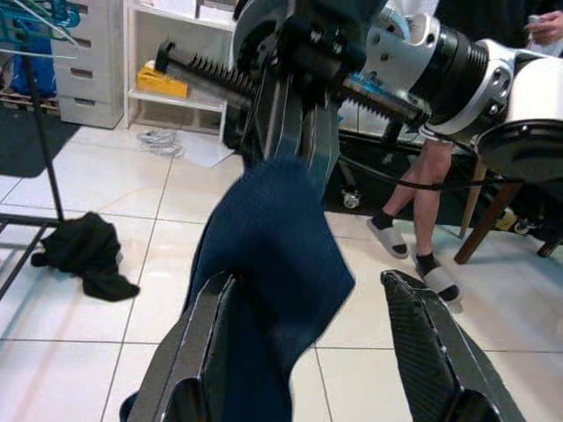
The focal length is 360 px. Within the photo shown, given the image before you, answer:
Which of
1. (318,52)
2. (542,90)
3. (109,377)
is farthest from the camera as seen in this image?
(109,377)

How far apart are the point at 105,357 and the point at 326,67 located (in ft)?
3.49

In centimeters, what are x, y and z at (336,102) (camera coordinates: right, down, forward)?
(2.3, -4.9, 16.1)

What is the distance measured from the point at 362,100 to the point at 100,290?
1.10 m

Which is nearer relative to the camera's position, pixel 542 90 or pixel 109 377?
pixel 542 90

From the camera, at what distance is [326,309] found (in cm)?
11.4

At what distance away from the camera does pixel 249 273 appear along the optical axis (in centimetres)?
10.9

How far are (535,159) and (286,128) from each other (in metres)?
0.22

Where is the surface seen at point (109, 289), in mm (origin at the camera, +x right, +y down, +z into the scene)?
(-525, 237, 1053)

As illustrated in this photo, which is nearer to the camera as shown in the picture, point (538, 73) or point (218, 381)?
point (218, 381)

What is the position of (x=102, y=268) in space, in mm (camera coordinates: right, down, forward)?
(-560, 179, 1080)

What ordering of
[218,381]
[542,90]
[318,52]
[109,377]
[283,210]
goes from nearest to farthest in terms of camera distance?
[218,381] < [283,210] < [318,52] < [542,90] < [109,377]

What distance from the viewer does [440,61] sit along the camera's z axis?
249mm

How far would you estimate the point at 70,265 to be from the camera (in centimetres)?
106.0

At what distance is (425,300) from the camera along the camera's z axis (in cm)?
8.7

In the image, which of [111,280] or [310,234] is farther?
[111,280]

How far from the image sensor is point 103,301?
104.7 centimetres

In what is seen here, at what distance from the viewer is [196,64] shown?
0.16m

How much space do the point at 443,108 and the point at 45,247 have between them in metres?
1.15

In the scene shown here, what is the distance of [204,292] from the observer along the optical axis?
89 millimetres

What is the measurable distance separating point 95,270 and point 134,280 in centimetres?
11.6

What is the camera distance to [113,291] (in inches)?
41.62
